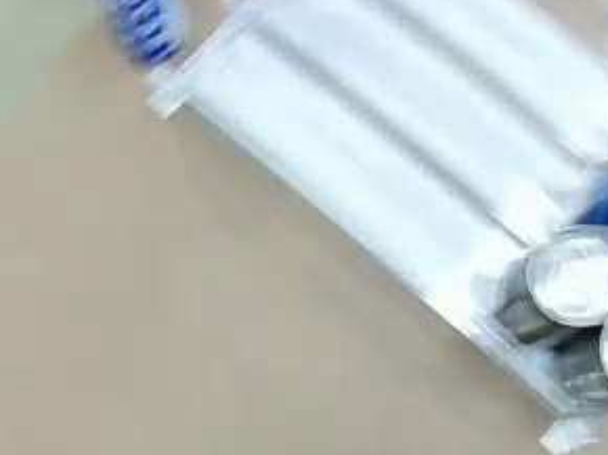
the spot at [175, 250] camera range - 0.520 metres
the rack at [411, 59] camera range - 0.546 metres
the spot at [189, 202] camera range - 0.530 metres
